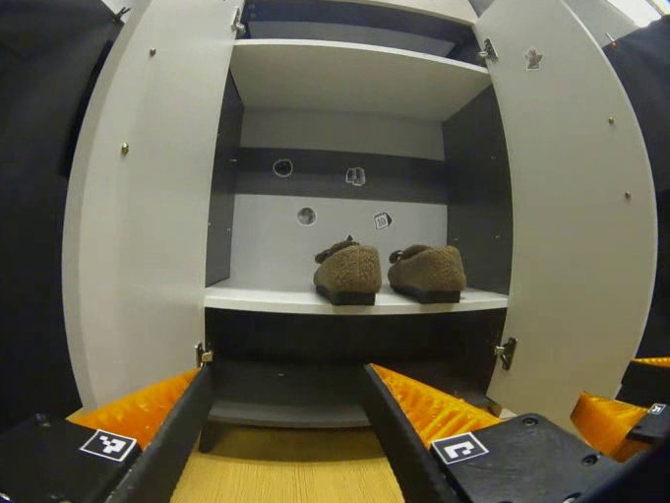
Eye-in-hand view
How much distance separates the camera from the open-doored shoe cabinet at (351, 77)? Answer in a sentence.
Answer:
Relative to the camera, the open-doored shoe cabinet at (351, 77) sits at a depth of 48.9 cm.
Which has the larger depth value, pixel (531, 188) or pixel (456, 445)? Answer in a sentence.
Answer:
Of pixel (531, 188) and pixel (456, 445), the one with the larger depth is pixel (531, 188).
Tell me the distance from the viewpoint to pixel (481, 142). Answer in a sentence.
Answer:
The estimated depth of pixel (481, 142) from the camera is 51.8 cm.
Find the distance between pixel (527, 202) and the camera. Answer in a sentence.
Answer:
The photo places pixel (527, 202) at a depth of 39.7 cm.
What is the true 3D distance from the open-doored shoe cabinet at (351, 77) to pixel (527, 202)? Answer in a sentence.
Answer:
In the real scene, the open-doored shoe cabinet at (351, 77) and pixel (527, 202) are separated by 38.5 cm, point to point.
